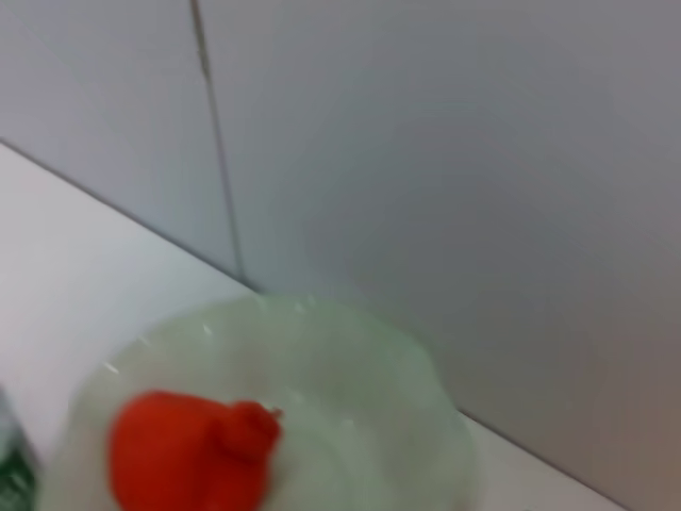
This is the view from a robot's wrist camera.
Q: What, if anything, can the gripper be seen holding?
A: Nothing visible
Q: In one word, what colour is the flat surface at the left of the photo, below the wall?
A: White
Q: Quick check: how far is the plate at column 351, row 373 from the spot at column 193, row 452?
A: Approximately 11.4 cm.
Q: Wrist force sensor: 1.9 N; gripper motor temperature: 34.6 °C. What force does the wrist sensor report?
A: The wrist sensor reports a force of 1.9 N.
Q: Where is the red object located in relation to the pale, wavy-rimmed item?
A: On or inside it
